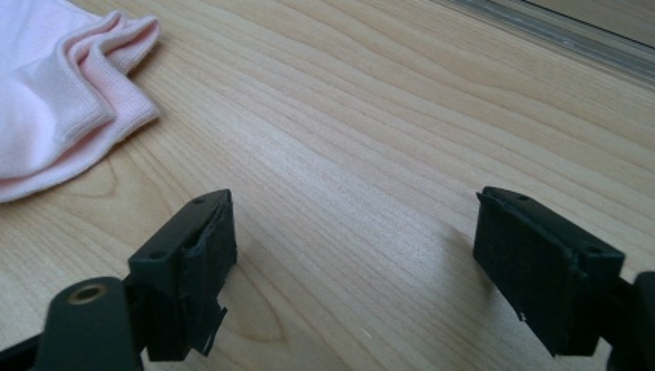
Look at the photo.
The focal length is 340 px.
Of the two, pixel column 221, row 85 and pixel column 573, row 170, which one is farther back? Pixel column 221, row 85
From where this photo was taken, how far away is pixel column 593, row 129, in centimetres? 12.7 cm
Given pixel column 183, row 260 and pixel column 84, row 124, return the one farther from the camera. Pixel column 84, row 124
